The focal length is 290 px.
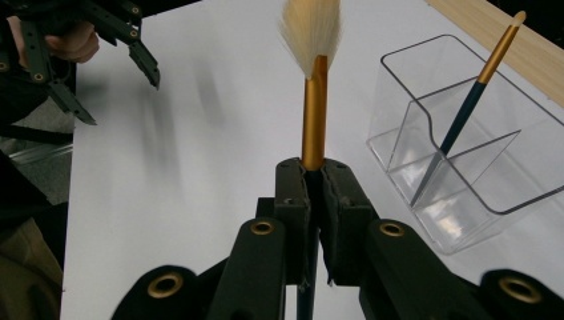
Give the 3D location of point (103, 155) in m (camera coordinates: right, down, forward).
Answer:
(-0.204, -0.007, 0.330)

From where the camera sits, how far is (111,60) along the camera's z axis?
426mm

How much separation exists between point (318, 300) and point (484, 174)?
166 mm

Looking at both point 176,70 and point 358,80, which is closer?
point 358,80

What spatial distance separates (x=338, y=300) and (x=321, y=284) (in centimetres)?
1.7

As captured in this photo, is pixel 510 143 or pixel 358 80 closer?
pixel 510 143

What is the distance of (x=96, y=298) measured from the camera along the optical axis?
245 mm

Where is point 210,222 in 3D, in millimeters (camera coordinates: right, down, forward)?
(-65, 56, 268)

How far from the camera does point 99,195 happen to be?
30.1cm

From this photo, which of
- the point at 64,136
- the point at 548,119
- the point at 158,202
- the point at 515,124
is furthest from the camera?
the point at 64,136

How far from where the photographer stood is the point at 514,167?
7.96 inches

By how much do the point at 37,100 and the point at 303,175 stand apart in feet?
1.405

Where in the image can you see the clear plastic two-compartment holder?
[466,194]

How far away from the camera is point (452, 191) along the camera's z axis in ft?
0.589

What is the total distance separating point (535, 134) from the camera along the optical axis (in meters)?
0.180

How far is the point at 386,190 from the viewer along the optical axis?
0.261 m

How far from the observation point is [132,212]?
0.285 meters
